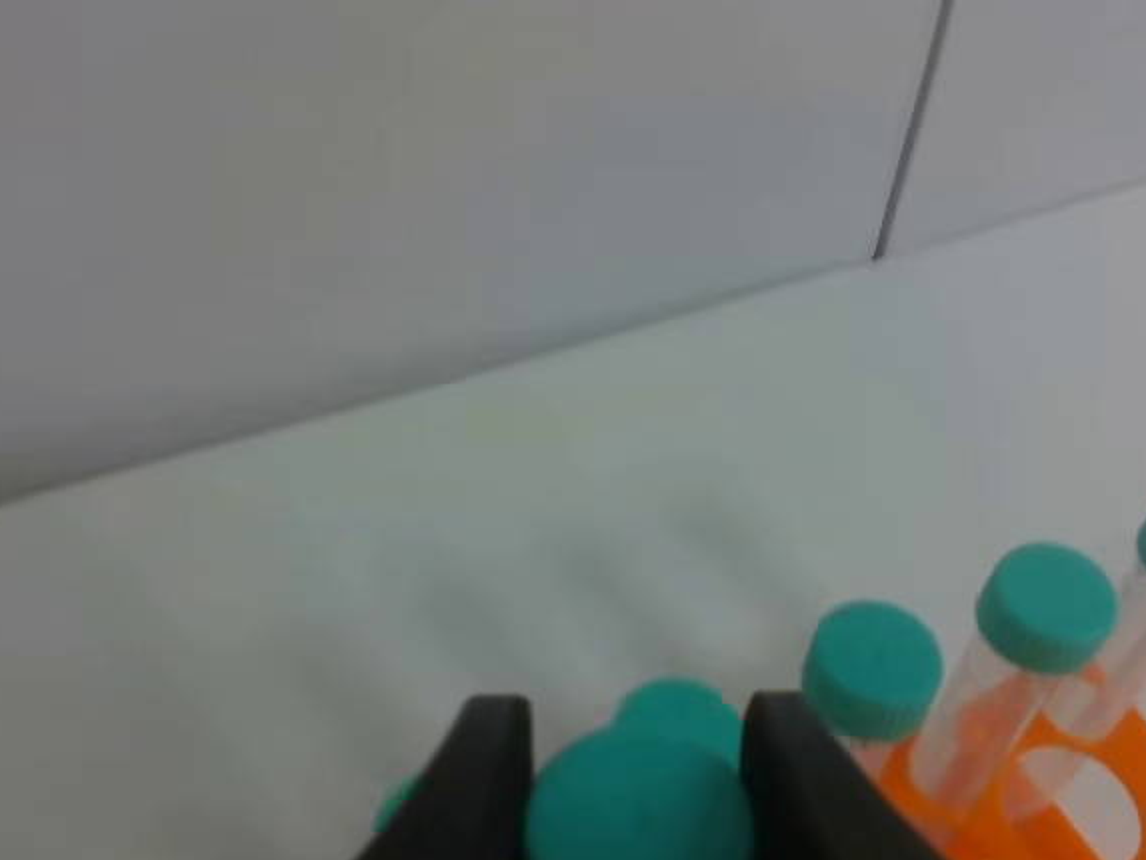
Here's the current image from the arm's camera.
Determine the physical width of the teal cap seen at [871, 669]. 2.0 centimetres.
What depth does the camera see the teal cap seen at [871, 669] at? 18.8 centimetres.
